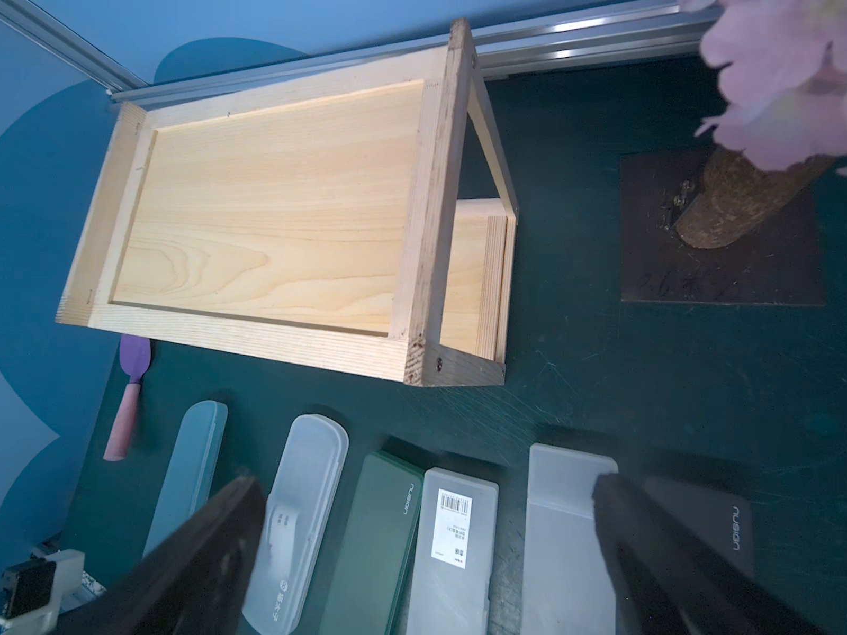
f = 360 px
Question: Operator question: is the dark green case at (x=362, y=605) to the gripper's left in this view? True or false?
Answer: True.

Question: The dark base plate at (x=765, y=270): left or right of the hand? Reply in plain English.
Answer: From the hand's current position, the dark base plate at (x=765, y=270) is to the right.

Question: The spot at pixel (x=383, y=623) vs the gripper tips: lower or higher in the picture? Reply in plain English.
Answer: In the picture, the spot at pixel (x=383, y=623) appears lower than the gripper tips.

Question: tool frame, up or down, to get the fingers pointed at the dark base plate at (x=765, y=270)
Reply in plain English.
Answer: In the gripper's own frame, the vertical direction toward the dark base plate at (x=765, y=270) is down.

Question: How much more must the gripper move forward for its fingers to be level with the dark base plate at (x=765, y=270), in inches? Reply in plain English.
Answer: The axial distance from the jaws to the dark base plate at (x=765, y=270) is 8.7 in.

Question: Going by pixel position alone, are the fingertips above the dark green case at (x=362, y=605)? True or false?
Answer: True.

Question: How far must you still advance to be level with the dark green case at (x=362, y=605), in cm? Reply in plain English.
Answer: The approach depth from the fingertips to the dark green case at (x=362, y=605) is about 12.8 cm.

